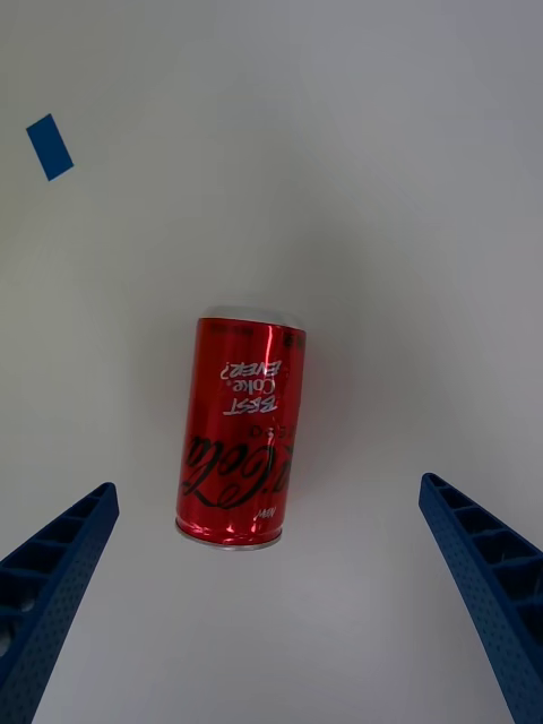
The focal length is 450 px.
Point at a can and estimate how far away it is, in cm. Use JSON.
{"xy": [239, 436], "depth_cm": 19.0}
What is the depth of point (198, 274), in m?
0.25
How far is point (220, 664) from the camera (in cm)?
24.1
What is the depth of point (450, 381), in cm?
22.4
